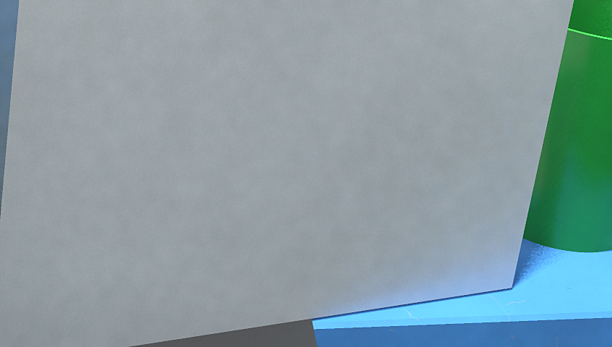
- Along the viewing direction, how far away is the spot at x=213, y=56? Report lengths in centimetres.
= 55.2
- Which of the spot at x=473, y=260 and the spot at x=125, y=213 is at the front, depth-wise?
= spot at x=125, y=213
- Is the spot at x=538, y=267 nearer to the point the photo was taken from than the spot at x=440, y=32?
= No
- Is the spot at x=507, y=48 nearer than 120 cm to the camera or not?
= Yes
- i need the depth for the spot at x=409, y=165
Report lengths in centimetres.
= 62.4
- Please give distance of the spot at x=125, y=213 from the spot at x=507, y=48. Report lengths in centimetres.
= 17.5
